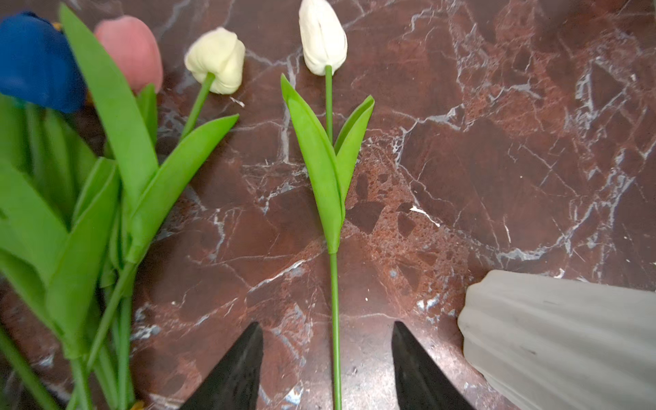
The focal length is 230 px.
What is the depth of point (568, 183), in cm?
20.3
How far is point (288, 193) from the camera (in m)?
0.174
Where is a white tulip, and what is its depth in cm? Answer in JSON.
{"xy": [324, 41], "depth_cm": 16.7}
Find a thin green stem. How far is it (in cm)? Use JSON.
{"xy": [210, 77], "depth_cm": 15.7}
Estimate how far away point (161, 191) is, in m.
0.138
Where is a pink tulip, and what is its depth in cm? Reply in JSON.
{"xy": [124, 35], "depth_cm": 14.0}
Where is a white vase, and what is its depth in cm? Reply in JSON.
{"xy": [561, 339], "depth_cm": 11.2}
